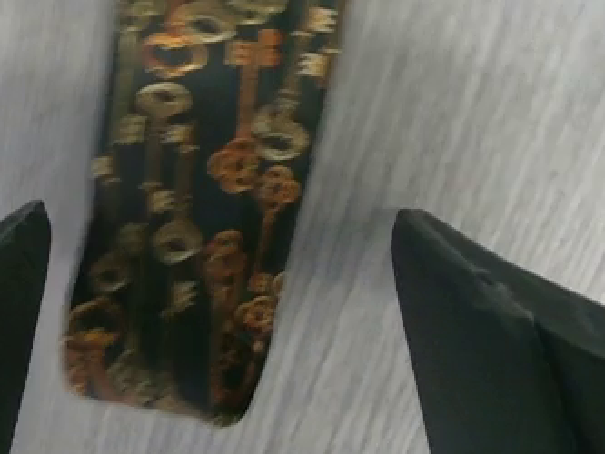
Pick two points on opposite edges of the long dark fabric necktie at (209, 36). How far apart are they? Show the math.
True span: about 4.4 cm
Edge pixels: (116, 17), (333, 63)
Apparent span = sqrt((333 - 116)^2 + (63 - 17)^2) = 222 px
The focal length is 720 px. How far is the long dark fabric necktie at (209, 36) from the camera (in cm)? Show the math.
Distance from the camera = focal length * true span / apparent span = 720 * 4.4 / 222 = 14.3 cm
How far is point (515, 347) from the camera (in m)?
0.09
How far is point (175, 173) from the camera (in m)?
0.14
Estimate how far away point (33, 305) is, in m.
0.14
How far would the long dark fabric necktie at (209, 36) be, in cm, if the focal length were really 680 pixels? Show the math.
Distance from the camera = focal length * true span / apparent span = 680 * 4.4 / 222 = 13.5 cm
